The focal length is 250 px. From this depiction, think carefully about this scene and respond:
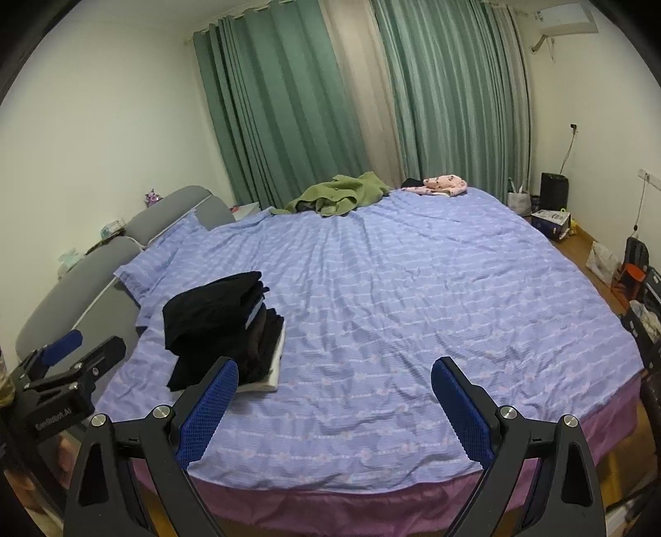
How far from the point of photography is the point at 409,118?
1.93m

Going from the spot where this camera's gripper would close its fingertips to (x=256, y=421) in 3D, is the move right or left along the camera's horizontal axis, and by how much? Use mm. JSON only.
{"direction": "left", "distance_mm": 191}

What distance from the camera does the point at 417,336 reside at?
25.52 inches

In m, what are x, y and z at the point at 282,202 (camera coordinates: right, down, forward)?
(-0.539, -0.857, 2.520)

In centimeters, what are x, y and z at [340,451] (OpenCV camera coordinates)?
(1.2, 34.8, 45.1)

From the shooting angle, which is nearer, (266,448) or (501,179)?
(266,448)

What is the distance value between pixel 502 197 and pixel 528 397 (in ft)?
8.53

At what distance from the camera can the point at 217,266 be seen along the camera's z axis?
1060mm

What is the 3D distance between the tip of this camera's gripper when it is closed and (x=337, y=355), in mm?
552

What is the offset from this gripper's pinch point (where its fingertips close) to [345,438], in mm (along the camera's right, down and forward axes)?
(23, 291, 343)

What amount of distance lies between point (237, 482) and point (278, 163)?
2.52 metres

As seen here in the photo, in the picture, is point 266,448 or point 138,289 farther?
point 138,289

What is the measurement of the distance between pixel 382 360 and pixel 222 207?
5.803 ft

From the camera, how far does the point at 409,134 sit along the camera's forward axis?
202.6 centimetres

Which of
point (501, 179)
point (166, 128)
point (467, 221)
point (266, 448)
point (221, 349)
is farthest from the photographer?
point (501, 179)

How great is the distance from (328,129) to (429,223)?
1.58 metres

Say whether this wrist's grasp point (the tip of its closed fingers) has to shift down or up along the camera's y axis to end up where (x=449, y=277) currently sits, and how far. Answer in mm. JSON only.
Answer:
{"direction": "up", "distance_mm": 60}

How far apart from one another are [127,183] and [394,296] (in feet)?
5.72

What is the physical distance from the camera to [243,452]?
1.526 ft

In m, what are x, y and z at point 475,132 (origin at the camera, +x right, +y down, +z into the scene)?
(1.394, -1.506, 1.906)

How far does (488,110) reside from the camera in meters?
1.74

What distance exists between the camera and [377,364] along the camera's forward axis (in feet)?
2.00

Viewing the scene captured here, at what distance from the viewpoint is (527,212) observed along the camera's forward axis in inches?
83.47

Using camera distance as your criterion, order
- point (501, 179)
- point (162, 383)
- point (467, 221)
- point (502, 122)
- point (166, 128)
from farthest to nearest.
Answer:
point (501, 179), point (502, 122), point (166, 128), point (467, 221), point (162, 383)

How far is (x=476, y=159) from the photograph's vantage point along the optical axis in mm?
2071

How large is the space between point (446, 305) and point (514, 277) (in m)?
0.32
